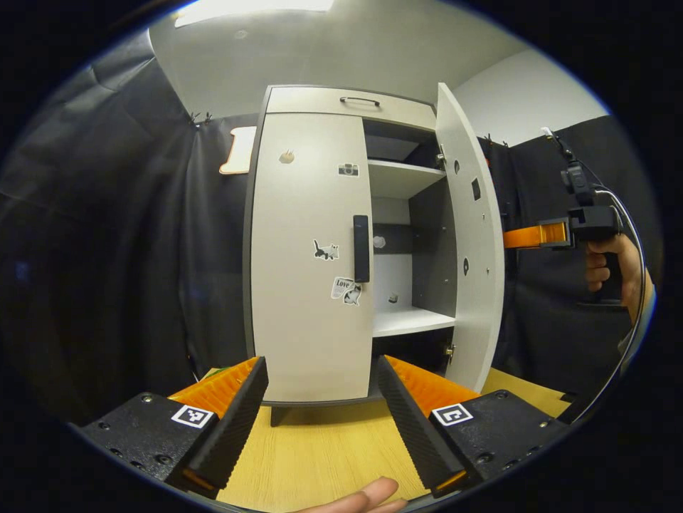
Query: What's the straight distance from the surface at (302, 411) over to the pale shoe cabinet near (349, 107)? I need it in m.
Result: 0.965 m
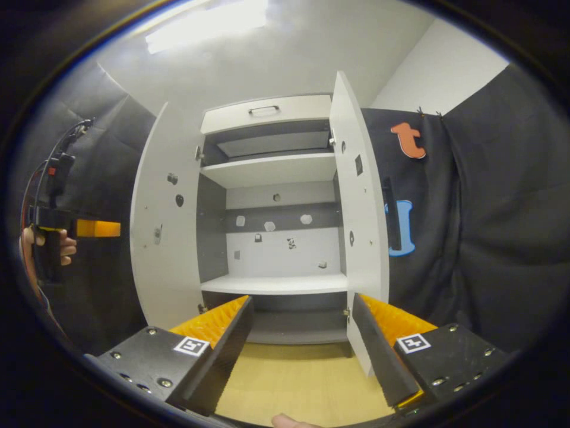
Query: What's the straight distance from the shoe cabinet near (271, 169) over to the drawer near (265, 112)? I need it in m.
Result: 0.240 m
